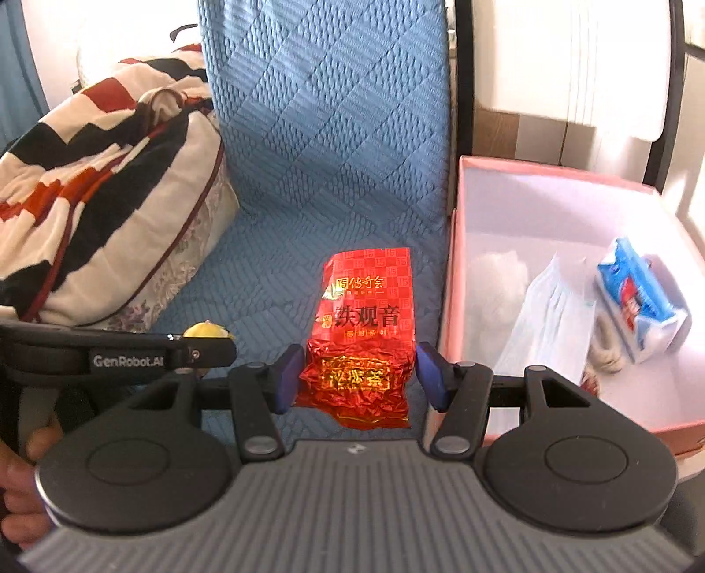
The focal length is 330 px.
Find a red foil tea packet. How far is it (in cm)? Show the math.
Position in the image: (363, 326)
Edges: (311, 331), (415, 341)
Apparent size = sqrt((415 - 311)^2 + (341 - 331)^2) = 104 px
Physical size ≈ 4.7 cm
Distance from the camera = focal length * physical size / apparent size = 330 * 4.7 / 104 = 14.9 cm
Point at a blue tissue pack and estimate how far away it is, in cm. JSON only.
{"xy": [638, 299], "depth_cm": 26.0}
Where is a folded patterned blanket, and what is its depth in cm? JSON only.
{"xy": [96, 184], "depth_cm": 34.8}
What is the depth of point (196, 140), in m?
0.451
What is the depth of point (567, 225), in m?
0.396
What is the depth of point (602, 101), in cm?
28.3
